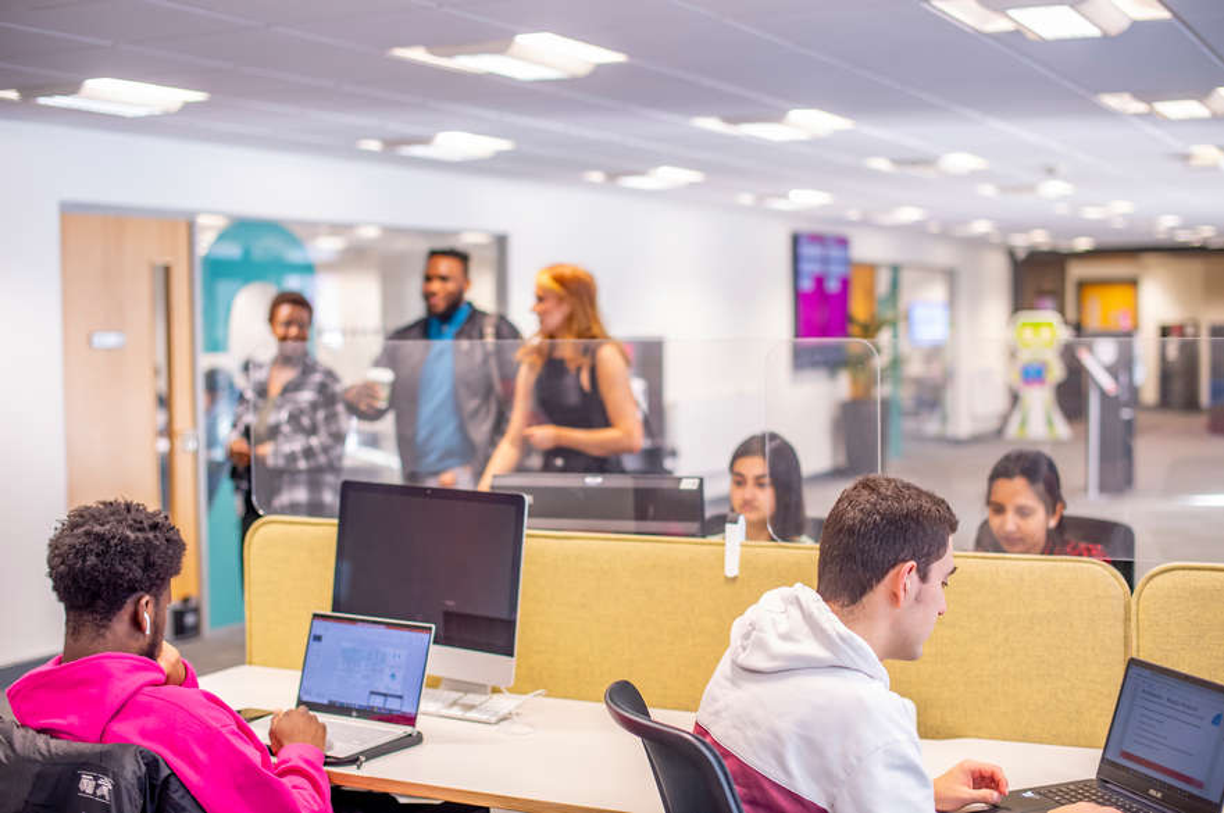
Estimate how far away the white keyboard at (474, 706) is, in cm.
271.9
